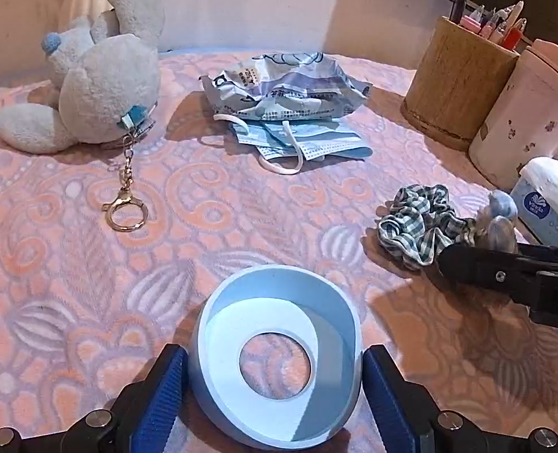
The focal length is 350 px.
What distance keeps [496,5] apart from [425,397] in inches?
22.86

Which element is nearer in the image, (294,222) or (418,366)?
(418,366)

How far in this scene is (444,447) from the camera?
0.061 meters

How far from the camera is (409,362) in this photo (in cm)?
13.9

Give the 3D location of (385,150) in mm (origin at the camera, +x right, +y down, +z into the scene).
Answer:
(86, -63, 272)

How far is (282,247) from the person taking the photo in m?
0.172

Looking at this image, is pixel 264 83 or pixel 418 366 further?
pixel 264 83

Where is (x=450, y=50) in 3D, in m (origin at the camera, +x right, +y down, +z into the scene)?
(0.157, -0.165, 0.263)

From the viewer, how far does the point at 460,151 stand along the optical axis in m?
0.311

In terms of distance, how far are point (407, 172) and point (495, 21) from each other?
0.638 feet

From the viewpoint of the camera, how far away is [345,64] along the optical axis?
0.408 metres

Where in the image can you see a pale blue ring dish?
(276, 364)

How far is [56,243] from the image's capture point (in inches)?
5.67

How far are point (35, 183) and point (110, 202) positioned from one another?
0.184ft

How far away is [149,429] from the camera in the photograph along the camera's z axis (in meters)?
0.072

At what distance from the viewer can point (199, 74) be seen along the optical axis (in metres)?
0.302

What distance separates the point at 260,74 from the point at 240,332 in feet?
0.566
